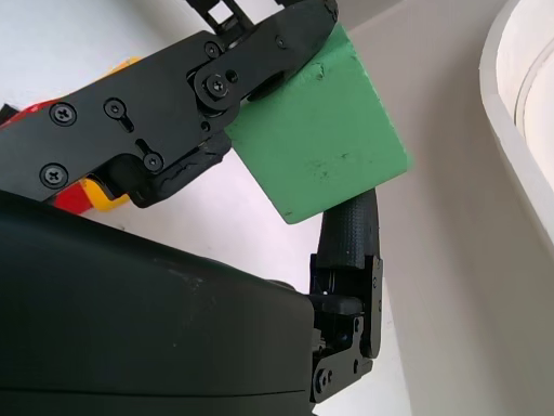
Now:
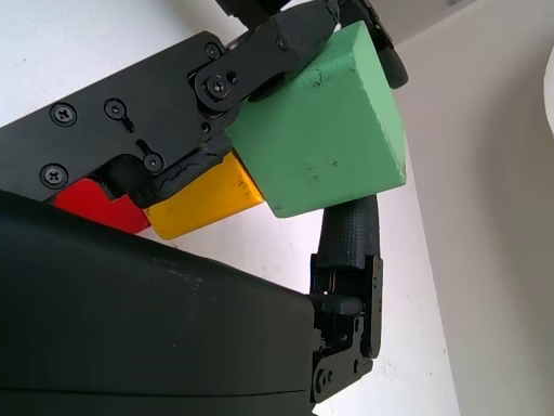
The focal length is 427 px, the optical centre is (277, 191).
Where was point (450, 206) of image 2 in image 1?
[396, 188]
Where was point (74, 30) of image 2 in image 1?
[10, 16]
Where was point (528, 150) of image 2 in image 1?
[466, 133]
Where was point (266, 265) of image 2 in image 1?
[215, 246]
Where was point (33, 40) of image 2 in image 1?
out of view
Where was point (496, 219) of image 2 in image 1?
[438, 199]
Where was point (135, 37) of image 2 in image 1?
[76, 23]
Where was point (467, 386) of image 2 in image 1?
[413, 355]
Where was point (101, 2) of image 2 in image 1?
out of view
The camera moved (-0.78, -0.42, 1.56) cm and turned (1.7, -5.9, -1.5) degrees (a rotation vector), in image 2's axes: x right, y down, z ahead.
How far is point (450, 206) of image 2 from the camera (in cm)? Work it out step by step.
Match in image 1: (396, 188)
Lens distortion: small
Without the rotation = (396, 188) rotated by (-1.7, 5.9, 1.5) degrees = (445, 205)
Shift in x = 445 - 450 = -5 px, too small to triangulate
Estimated depth ~ 100.3 cm
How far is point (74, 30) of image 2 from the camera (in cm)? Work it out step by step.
Match in image 1: (10, 16)
Lens distortion: small
Without the rotation = (10, 16) rotated by (-1.7, 5.9, 1.5) degrees = (74, 34)
Shift in y = 34 - 30 = 4 px, too small to triangulate
Estimated depth ~ 24.8 cm
